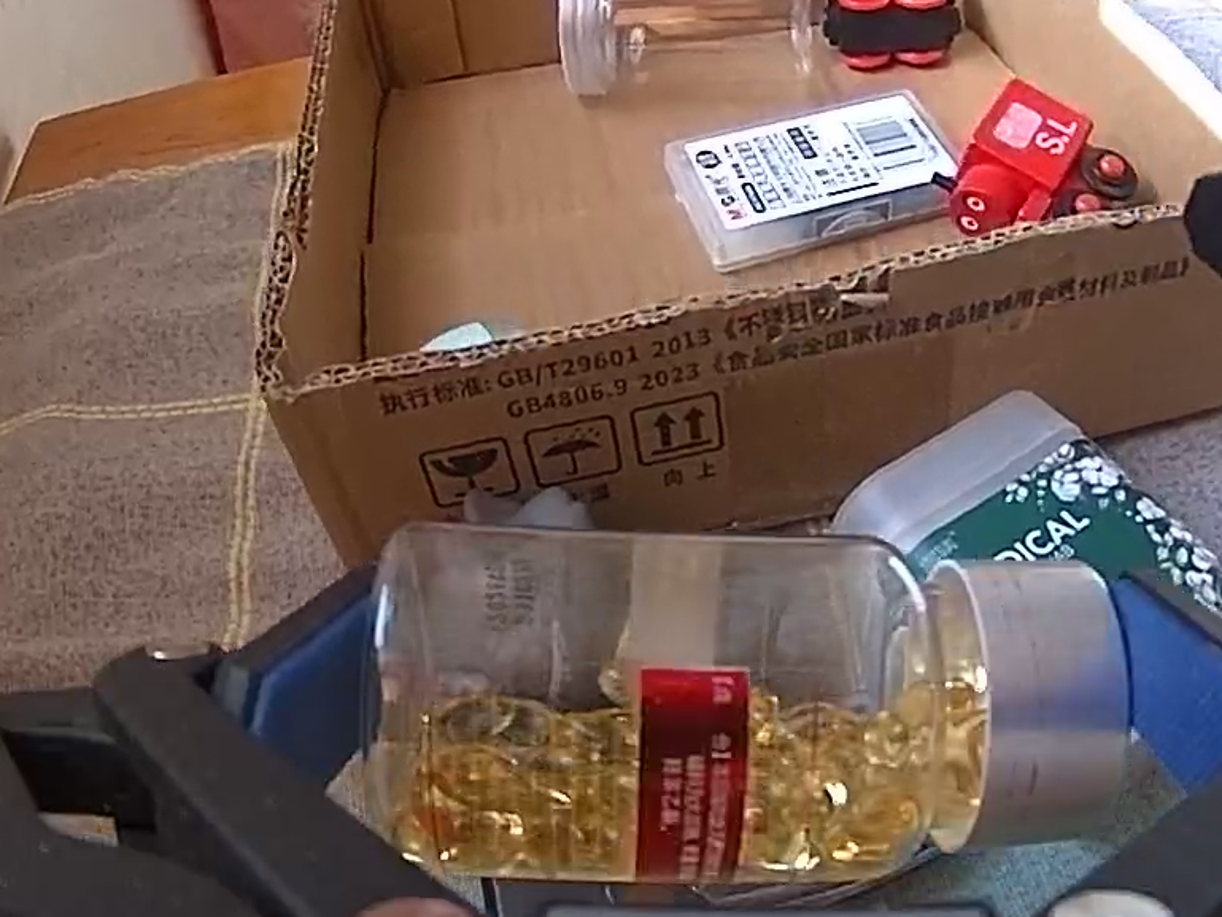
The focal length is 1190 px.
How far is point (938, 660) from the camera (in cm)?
12.9
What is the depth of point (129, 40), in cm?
69.7
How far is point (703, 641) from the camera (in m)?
0.126
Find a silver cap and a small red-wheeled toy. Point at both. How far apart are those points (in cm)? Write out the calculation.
Silver cap: pixel (1054, 649), depth: about 12.6 cm
Small red-wheeled toy: pixel (895, 10), depth: about 44.0 cm
Difference in the image plane: about 15.0 cm
Depth difference = 44.0 - 12.6 = 31.4 cm
Straight-line distance = sqrt(difference in the image plane^2 + depth difference^2) = sqrt(15.0^2 + 31.4^2) = 34.8 cm
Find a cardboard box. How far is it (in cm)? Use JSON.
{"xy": [453, 189], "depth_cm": 40.5}
